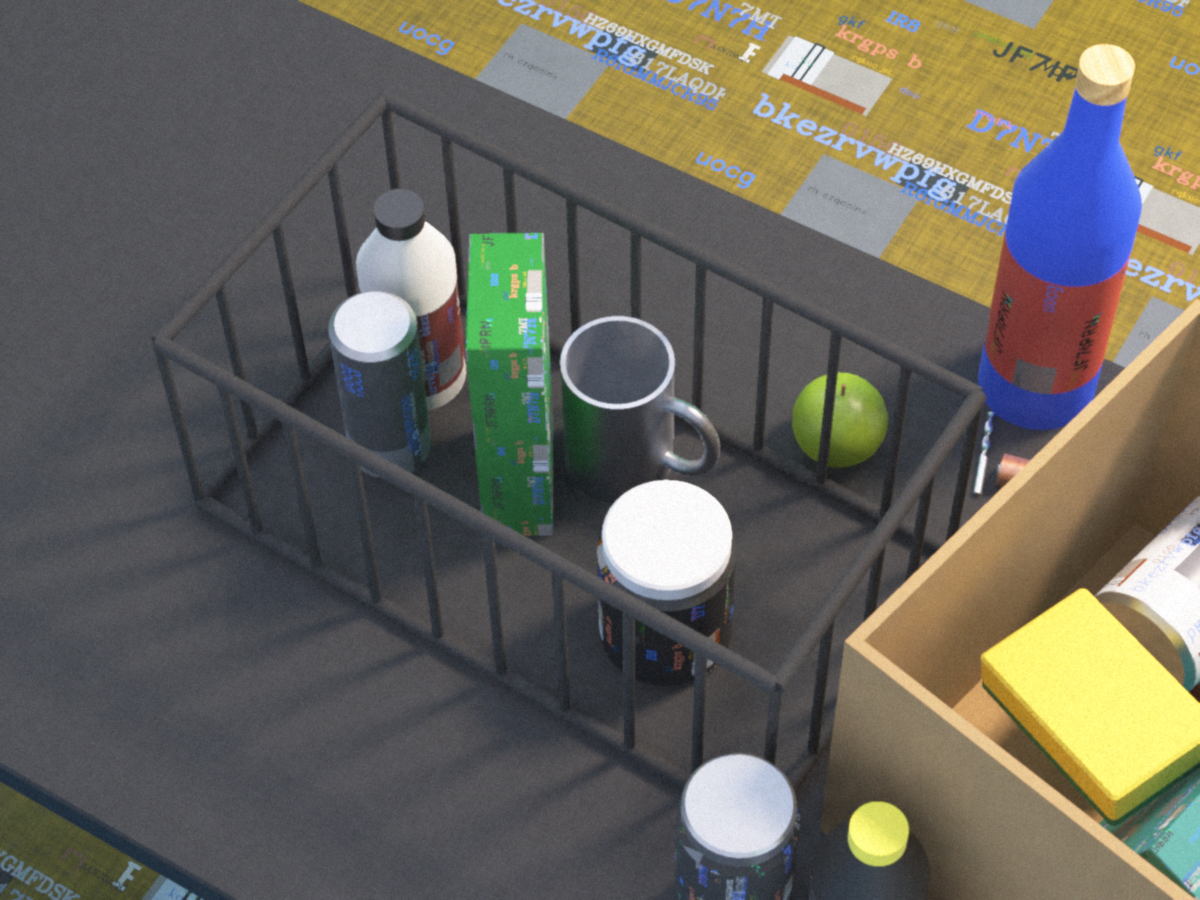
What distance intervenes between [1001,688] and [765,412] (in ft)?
0.929

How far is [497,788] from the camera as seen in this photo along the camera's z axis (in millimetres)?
1484

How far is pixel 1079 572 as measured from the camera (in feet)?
5.063

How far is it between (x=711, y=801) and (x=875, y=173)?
4.610 feet

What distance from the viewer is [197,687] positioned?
1524mm

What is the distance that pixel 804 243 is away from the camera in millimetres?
1710

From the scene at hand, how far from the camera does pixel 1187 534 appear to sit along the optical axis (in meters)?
1.432

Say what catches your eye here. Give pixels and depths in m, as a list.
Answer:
- sponge (1096, 705): 1.334 m

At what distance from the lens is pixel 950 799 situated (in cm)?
131.2

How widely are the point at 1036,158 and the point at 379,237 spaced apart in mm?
394

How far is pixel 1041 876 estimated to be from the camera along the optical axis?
1.292 m

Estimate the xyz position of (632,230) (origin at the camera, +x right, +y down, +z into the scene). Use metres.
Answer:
(0.019, -0.130, 1.496)

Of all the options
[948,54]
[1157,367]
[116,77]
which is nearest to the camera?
[1157,367]

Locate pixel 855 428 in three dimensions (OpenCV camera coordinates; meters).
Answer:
(0.159, -0.013, 1.566)

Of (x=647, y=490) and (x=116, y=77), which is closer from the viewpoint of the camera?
(x=647, y=490)

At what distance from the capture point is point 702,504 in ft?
4.779

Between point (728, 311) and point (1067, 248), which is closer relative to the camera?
point (1067, 248)

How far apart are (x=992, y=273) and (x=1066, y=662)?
1246mm
